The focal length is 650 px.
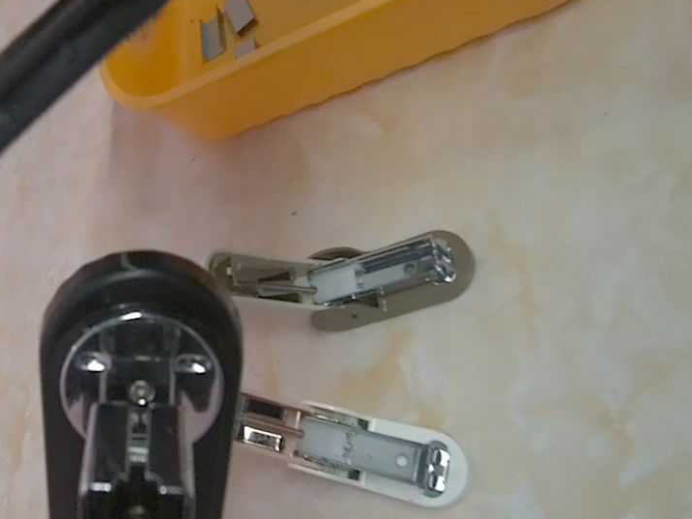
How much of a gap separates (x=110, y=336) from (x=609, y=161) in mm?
234

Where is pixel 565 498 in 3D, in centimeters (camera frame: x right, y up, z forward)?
(7.0, -7.8, 26.0)

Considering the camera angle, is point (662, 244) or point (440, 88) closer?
point (662, 244)

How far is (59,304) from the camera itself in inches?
4.00

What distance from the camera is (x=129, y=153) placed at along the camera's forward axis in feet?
1.301

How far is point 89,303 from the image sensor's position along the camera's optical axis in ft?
0.326

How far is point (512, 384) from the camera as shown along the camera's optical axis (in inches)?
10.91

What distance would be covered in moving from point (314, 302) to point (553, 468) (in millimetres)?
101

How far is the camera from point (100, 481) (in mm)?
81

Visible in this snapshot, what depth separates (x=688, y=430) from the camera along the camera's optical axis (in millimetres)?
255

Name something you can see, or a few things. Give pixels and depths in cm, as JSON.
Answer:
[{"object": "white stapler", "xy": [363, 456], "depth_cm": 27.4}, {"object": "beige marbled desk", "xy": [627, 418], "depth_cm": 26.2}, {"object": "black stapler", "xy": [139, 335], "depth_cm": 10.0}, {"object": "silver stapler", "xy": [344, 282], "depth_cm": 29.1}, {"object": "yellow plastic tub", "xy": [475, 14], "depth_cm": 30.2}]

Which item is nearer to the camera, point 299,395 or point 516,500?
point 516,500

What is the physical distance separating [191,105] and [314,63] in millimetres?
60

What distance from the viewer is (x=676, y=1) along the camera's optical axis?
0.300 m

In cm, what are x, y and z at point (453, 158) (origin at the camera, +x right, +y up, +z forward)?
(4.1, 4.0, 31.4)

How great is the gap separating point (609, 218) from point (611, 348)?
0.149ft

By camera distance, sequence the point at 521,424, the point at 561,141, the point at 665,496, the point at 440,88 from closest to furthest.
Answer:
the point at 665,496
the point at 521,424
the point at 561,141
the point at 440,88

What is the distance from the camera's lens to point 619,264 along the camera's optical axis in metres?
0.278
